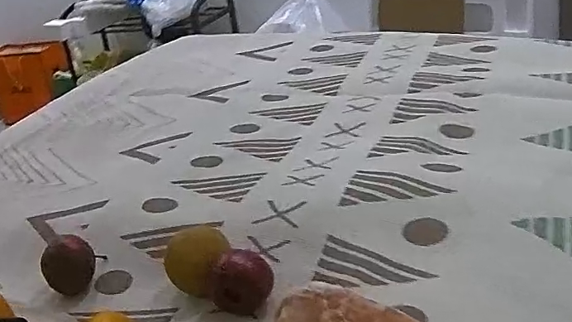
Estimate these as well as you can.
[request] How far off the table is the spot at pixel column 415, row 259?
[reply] 0.0 inches
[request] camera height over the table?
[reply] 6.0 inches
